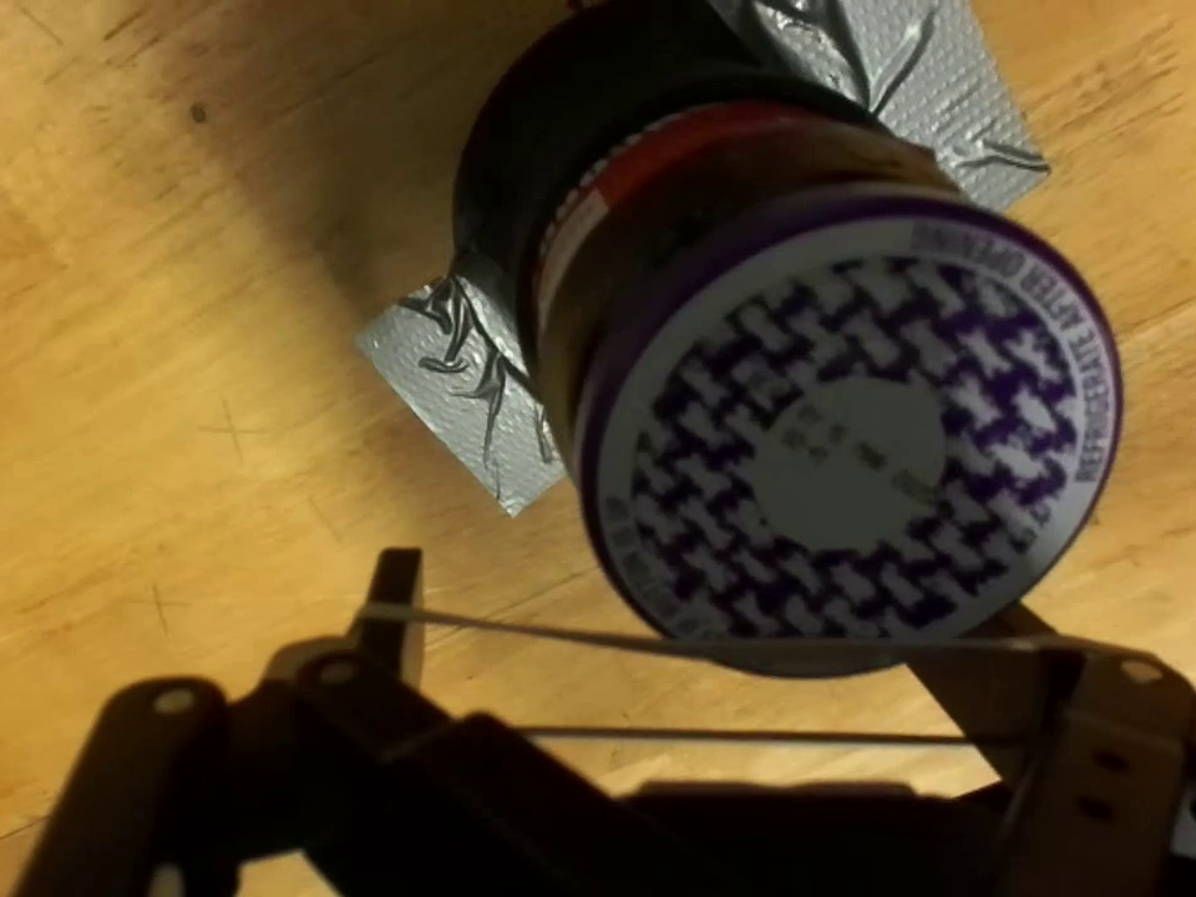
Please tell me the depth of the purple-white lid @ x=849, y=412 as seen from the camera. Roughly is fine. 11cm
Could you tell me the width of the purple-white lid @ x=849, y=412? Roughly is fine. 7cm
